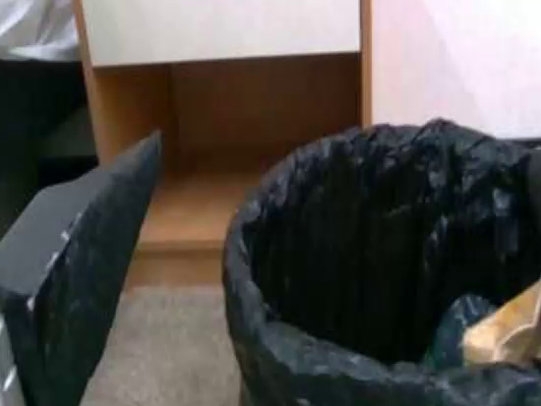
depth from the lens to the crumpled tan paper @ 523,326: 32.0 cm
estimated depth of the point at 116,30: 64.6 cm
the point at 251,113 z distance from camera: 100.0 cm
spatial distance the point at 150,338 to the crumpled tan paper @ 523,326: 51.6 cm
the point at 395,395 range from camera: 23.5 cm
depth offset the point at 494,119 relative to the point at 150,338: 25.0 cm
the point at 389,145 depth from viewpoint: 42.5 cm
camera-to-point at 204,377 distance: 63.7 cm
